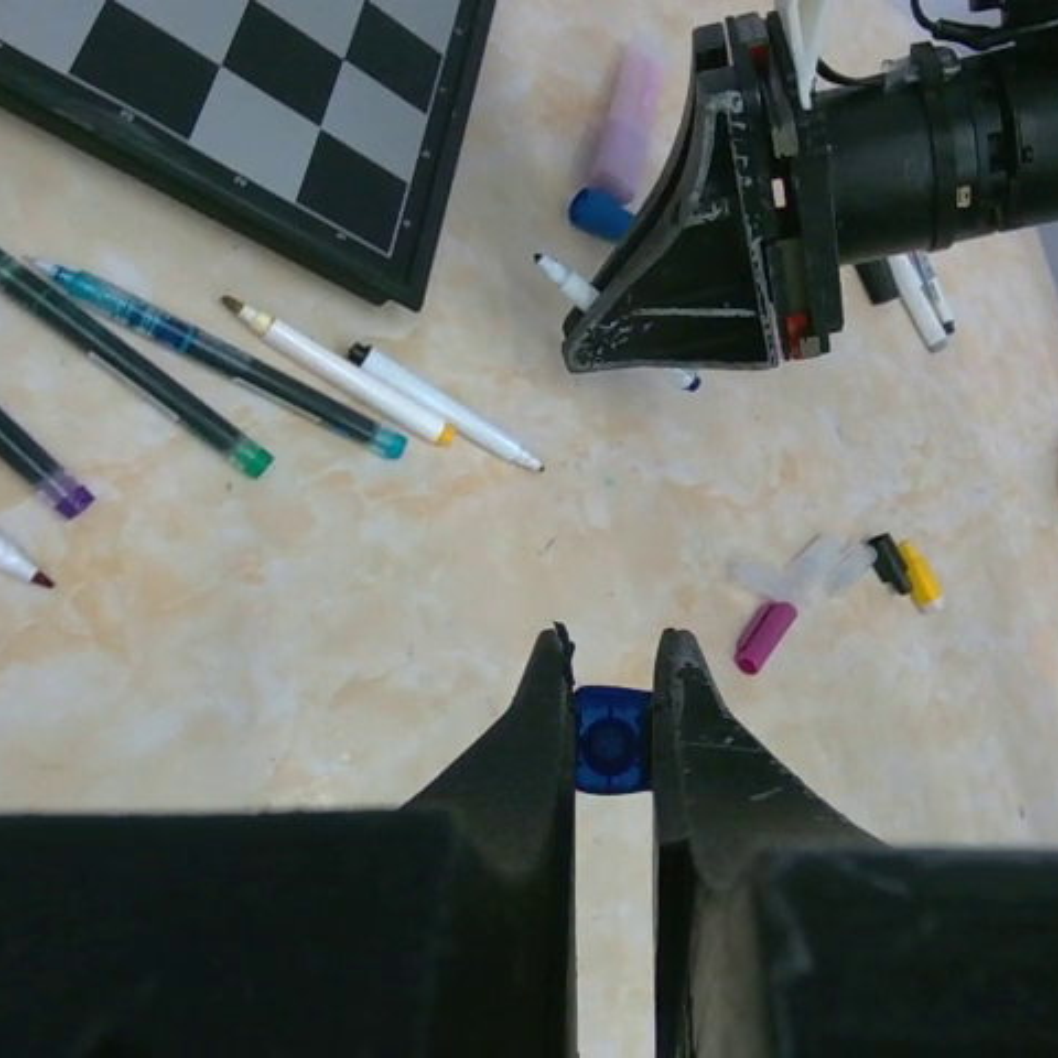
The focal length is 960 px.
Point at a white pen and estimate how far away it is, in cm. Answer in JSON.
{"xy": [366, 358], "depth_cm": 33.1}
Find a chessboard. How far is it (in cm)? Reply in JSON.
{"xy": [276, 109], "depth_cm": 32.1}
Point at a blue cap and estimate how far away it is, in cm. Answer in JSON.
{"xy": [600, 219], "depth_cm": 43.1}
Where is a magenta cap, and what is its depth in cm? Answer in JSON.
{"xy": [776, 616], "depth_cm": 43.0}
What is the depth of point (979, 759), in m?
0.521
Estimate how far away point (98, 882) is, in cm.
3.3
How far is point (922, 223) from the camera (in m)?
0.305
